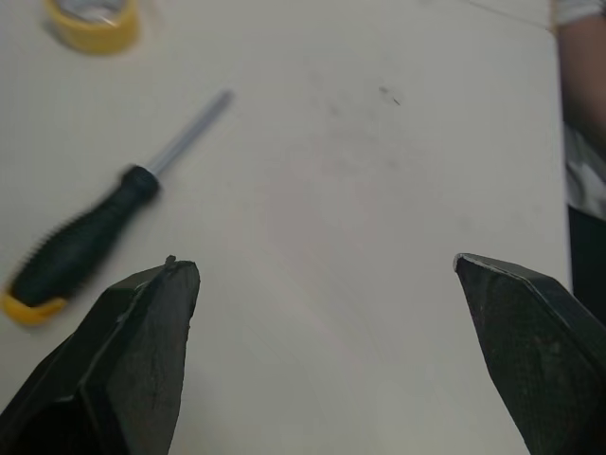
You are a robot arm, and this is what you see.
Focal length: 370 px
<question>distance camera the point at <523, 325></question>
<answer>71 mm</answer>
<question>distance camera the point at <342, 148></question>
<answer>229 mm</answer>
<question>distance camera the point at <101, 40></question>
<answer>214 mm</answer>
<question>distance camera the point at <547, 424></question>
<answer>63 mm</answer>
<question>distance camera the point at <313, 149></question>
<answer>225 mm</answer>
